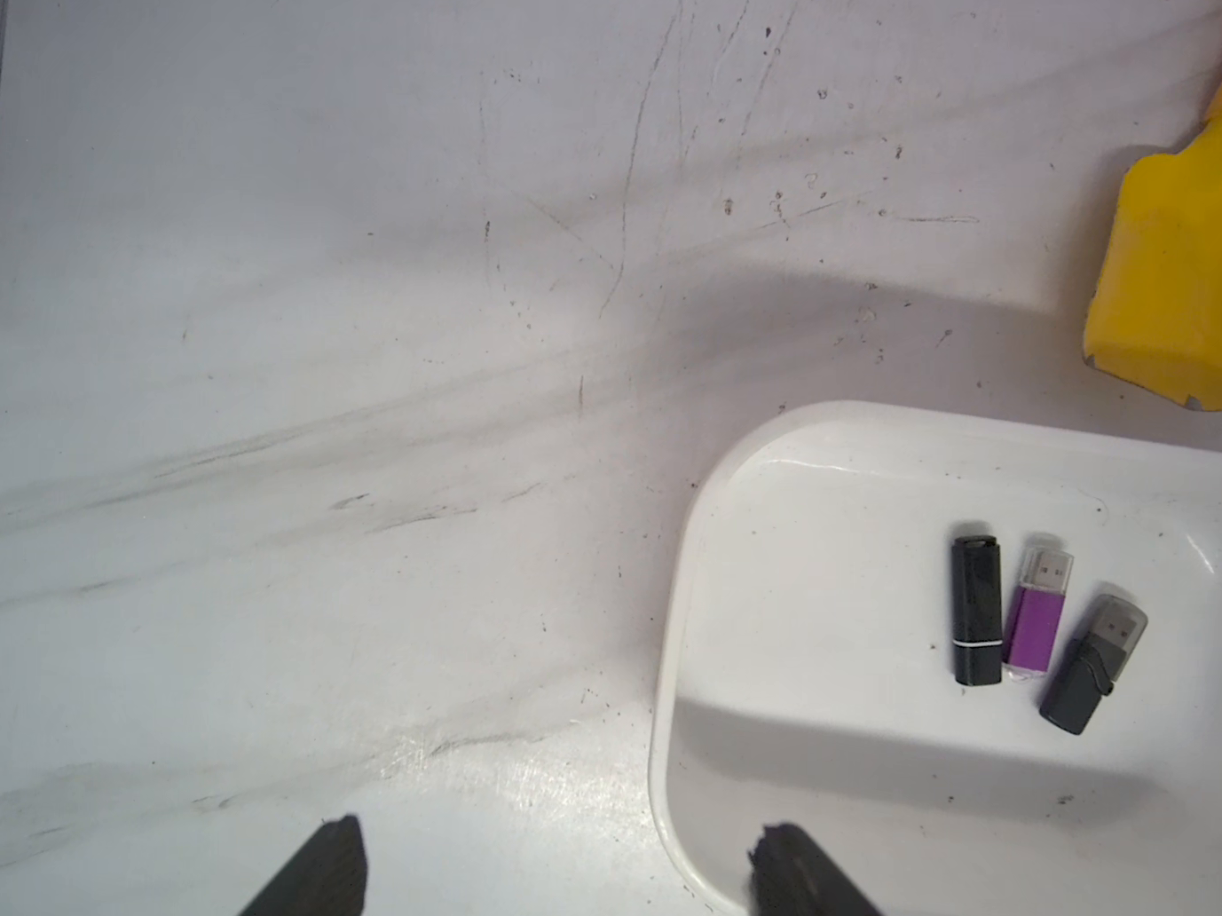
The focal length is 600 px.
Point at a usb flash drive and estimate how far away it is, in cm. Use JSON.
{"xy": [1098, 653], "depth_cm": 24.2}
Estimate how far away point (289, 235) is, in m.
0.24
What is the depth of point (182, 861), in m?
0.27
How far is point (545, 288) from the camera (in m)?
0.24
